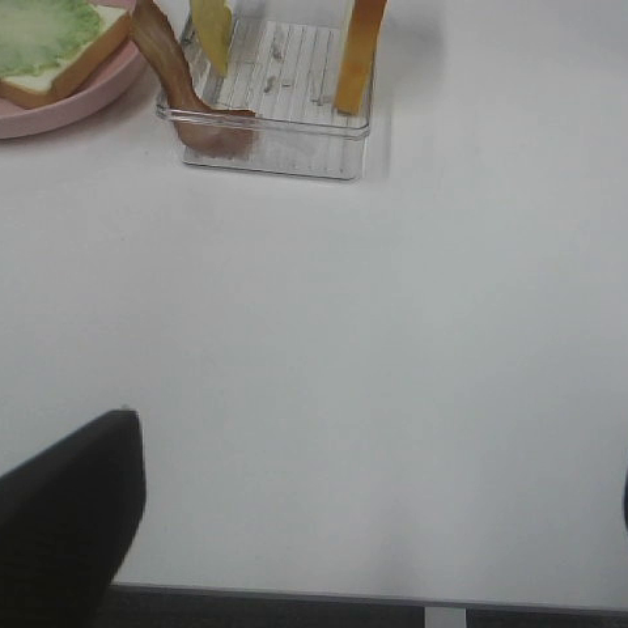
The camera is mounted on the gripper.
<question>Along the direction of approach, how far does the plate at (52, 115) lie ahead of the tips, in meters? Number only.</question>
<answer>0.339</answer>
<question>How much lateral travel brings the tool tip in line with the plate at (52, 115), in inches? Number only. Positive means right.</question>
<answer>-8.3</answer>
